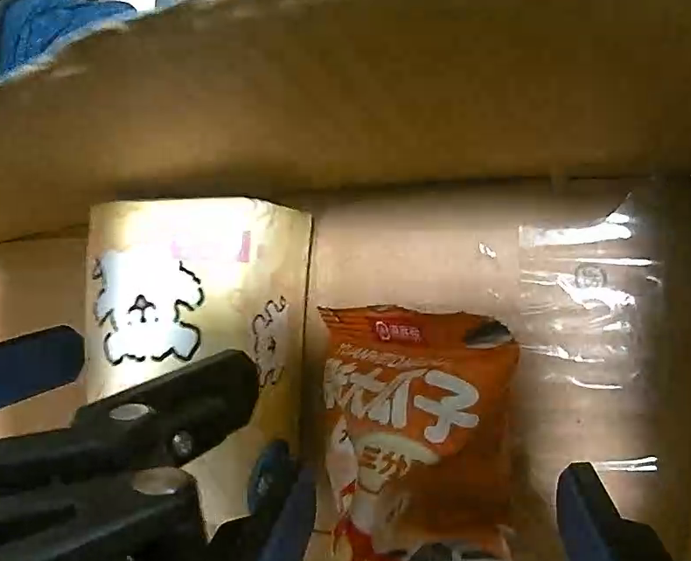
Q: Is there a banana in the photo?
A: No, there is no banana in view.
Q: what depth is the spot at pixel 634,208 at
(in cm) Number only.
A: 14.5
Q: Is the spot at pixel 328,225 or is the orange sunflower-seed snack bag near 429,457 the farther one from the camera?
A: spot at pixel 328,225
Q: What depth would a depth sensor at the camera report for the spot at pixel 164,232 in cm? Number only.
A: 14.5
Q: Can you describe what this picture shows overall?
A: The view looks into a cardboard box holding an orange snack bag with Chinese writing and a yellowish package with a white cartoon animal on it. Dark gripper parts reach in from the bottom and left edges. Something blue is visible beyond the box's edge in the upper left corner.
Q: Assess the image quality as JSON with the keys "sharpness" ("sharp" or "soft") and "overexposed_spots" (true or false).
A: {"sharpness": "soft", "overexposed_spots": true}
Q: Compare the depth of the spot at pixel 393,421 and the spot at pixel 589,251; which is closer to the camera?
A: spot at pixel 393,421
